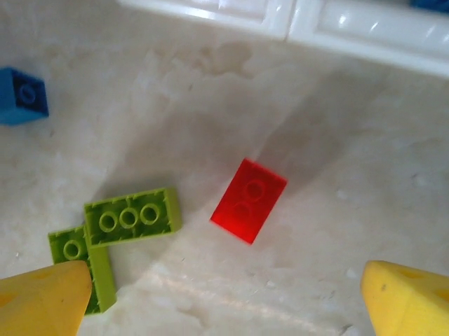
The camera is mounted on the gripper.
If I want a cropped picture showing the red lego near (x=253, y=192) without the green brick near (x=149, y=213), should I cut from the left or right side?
Left.
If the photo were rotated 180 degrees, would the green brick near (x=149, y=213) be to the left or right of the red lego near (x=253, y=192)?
Right.
